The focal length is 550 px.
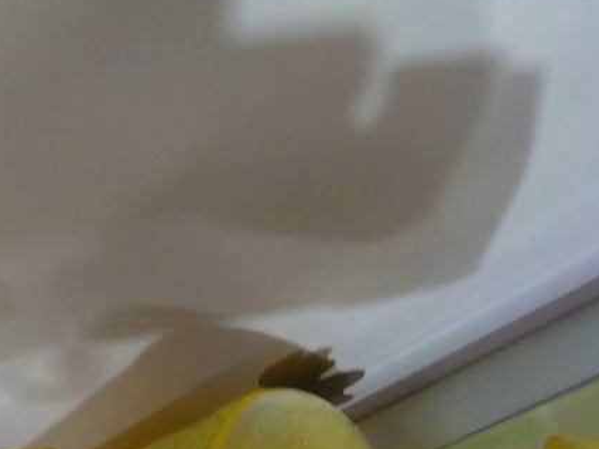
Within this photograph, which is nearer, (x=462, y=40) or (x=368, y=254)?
(x=462, y=40)

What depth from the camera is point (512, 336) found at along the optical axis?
0.159 meters

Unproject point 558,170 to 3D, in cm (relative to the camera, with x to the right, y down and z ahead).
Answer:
(5.6, -1.2, 12.0)

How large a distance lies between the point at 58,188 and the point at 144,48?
0.030 metres

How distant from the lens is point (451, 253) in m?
0.133

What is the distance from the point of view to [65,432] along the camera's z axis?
0.153 metres

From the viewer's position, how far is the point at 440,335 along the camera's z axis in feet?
0.522

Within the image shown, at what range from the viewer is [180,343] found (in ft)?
0.440

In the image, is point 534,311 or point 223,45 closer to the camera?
point 223,45

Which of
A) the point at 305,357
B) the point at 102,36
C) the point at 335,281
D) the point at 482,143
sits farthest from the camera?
the point at 305,357

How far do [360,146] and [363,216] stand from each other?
19 mm

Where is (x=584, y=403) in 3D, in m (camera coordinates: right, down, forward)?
(0.074, 0.047, 0.142)

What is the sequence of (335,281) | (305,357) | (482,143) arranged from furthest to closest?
(305,357) → (335,281) → (482,143)

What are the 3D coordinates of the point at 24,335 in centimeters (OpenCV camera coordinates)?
(-6.1, 2.4, 11.9)

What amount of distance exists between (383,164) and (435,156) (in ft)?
0.035

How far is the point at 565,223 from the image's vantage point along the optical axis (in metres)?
0.134

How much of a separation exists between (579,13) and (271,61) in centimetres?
5.2

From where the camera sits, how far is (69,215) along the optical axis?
0.098m

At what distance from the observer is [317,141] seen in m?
0.099

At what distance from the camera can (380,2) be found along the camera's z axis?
0.084 metres

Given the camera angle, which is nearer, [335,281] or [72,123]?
[72,123]

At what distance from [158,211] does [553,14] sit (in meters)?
0.076
